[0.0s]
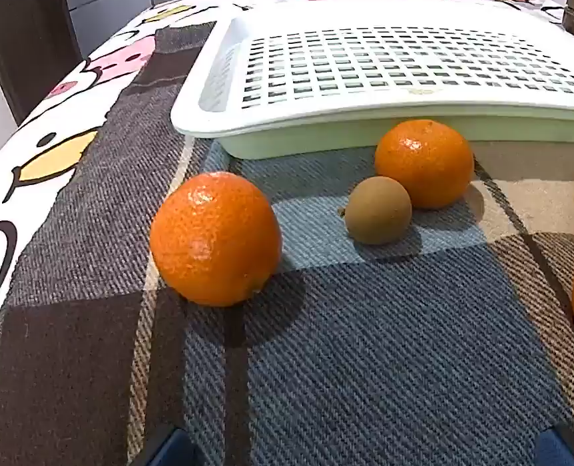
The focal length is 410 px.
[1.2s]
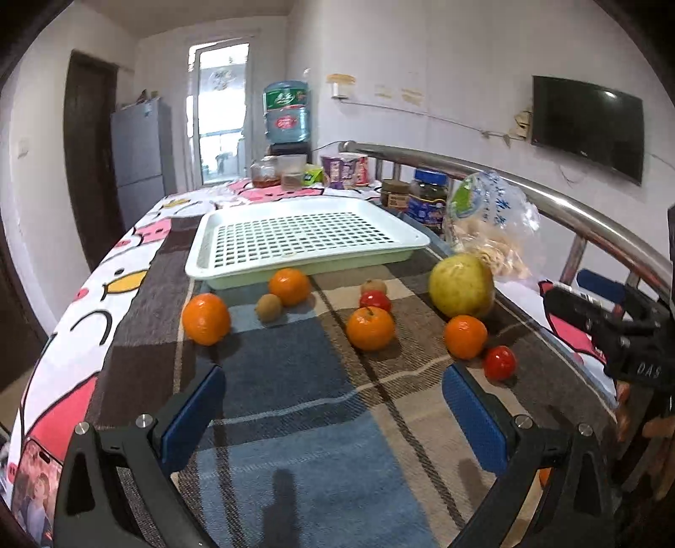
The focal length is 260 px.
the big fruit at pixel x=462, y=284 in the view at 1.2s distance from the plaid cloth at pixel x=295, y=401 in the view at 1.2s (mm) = 172
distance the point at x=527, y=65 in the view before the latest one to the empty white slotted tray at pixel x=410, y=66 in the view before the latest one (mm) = 103
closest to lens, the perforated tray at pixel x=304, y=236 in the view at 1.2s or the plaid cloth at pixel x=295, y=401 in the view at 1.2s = plaid cloth
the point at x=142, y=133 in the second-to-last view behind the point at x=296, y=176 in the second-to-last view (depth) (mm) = 65
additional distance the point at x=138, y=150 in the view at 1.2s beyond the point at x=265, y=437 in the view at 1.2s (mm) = 1386
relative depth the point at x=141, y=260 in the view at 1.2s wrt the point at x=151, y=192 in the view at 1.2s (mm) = -1431
